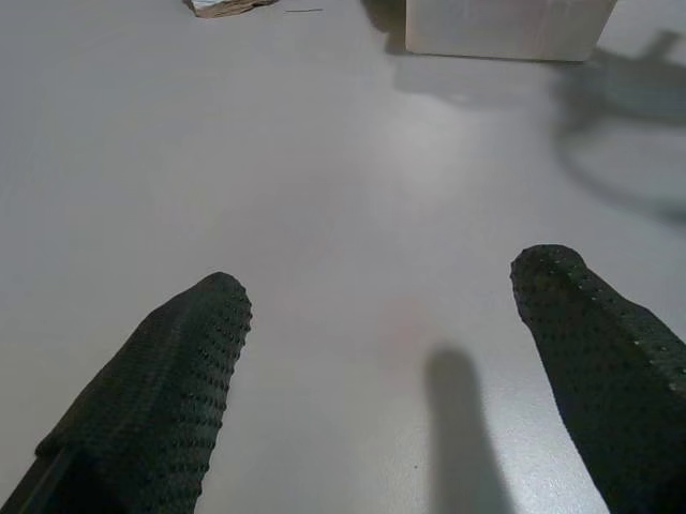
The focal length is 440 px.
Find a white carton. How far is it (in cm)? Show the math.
Location: (506, 29)
Edges: (406, 30), (601, 30)
Apparent size = 601 - 406 = 195 px
Physical size: about 9.8 cm
Distance from the camera = focal length * physical size / apparent size = 440 * 9.8 / 195 = 22.1 cm
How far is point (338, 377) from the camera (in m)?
0.122
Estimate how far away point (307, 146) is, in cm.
19.0
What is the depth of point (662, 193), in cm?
16.7
